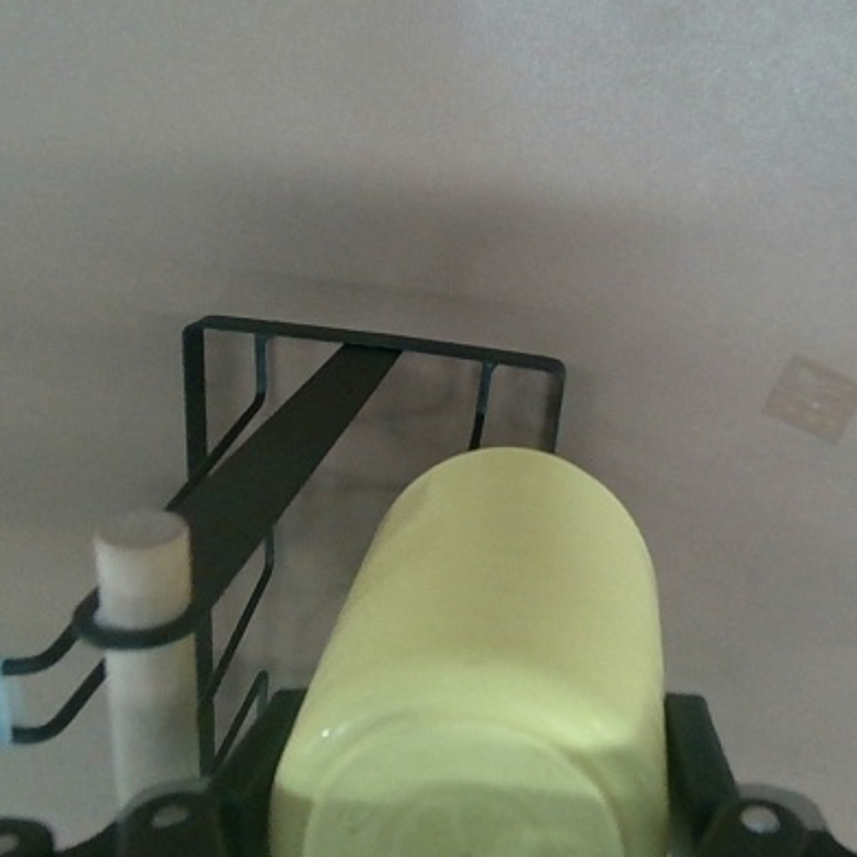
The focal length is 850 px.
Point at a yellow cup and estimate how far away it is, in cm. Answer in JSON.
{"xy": [470, 787], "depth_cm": 11.3}
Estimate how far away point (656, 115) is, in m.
0.266
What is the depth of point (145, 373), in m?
0.304
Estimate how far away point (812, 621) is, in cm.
32.5
